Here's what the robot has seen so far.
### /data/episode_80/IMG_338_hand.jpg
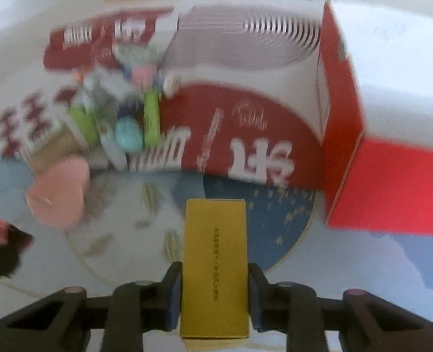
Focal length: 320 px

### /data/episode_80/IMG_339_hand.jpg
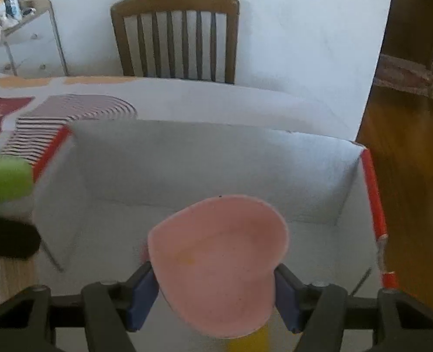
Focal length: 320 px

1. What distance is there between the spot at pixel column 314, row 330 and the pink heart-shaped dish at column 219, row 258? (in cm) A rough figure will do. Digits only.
7
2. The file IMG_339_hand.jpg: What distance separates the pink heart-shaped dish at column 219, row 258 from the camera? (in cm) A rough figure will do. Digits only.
13
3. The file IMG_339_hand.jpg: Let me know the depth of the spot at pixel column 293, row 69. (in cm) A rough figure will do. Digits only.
114
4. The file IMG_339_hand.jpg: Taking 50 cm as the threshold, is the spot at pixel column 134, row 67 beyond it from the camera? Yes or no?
yes
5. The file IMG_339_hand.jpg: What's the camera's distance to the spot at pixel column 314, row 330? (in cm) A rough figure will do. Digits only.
7
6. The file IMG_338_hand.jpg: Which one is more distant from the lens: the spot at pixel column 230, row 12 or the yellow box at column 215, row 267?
spot at pixel column 230, row 12
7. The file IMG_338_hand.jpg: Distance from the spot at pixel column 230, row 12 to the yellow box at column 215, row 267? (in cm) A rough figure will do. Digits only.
48
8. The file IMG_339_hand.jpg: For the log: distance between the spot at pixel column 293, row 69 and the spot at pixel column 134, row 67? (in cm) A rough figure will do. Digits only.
60
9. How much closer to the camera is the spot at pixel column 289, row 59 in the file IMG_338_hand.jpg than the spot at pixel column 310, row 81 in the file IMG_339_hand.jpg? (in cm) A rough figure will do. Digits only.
76
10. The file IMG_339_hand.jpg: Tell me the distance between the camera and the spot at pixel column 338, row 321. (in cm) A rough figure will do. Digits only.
7
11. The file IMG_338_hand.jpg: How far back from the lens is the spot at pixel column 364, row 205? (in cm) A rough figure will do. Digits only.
22
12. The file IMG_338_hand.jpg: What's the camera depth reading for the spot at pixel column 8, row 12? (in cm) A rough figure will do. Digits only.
62
